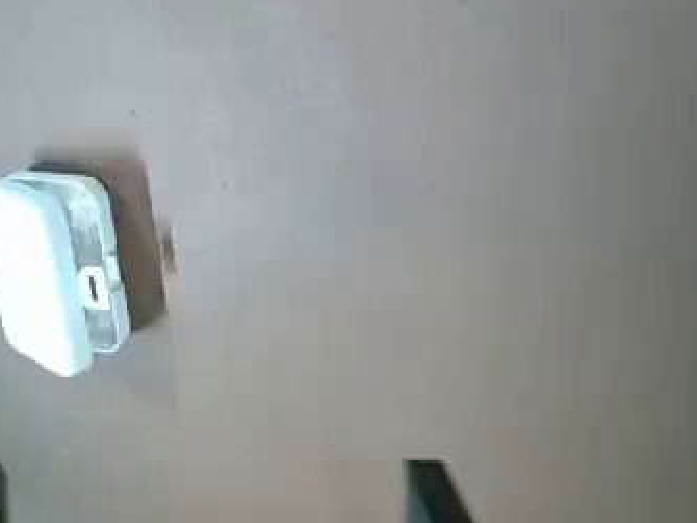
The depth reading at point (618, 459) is 0.40 metres.
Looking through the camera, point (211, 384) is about 0.48 metres away.
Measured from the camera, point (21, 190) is 0.42 metres away.
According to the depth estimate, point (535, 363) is 0.40 metres from the camera.
